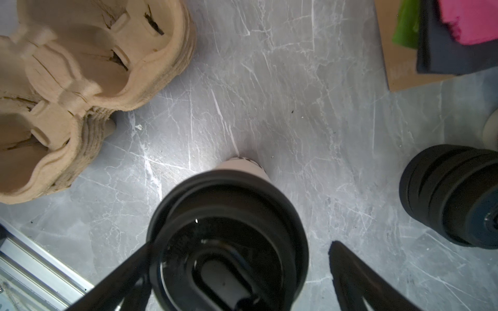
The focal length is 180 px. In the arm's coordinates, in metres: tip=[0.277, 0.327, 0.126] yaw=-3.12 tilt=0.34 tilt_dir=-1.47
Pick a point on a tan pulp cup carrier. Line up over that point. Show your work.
Tan pulp cup carrier: pixel (90, 56)
Where the gripper would land: (241, 250)
Gap right in the image: about -0.124 m
Gap up in the image: about 0.115 m
Image right, in the arm's axes = (cos(yaw), sin(yaw)) = (cos(-3.12), sin(-3.12)) = (-1.000, -0.022)
Image up, in the arm's axes = (-sin(yaw), cos(yaw)) = (0.022, -1.000)
Move = gap right * image right + gap up * image up = -0.124 * (-1.000, -0.022) + 0.115 * (0.022, -1.000) = (0.127, -0.112) m
Target = tip + move = (0.277, 0.327) + (0.127, -0.112) = (0.404, 0.215) m
Length of the move = sqrt(0.127^2 + (-0.112)^2) = 0.169 m
Lined up to begin with (within 0.02 m)? 0.169 >= 0.02, so no
